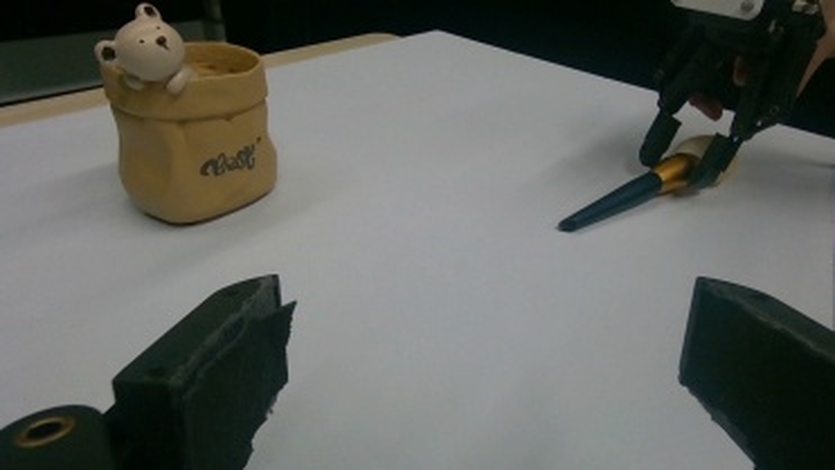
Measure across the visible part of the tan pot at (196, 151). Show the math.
True span ≈ 7.4 cm
Edges: (119, 145), (265, 119)
Span in pixels = √((265 - 119)² + (145 - 119)²) = 148 px
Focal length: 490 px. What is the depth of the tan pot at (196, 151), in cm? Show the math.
Depth = focal length · true span / span in pixels = 490 · 7.4 / 148 = 24.5 cm
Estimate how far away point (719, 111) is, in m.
0.379
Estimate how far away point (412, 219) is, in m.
0.299
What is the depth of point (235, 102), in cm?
25.1
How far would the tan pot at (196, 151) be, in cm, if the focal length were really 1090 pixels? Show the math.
Depth = focal length · true span / span in pixels = 1090 · 7.4 / 148 = 54.5 cm
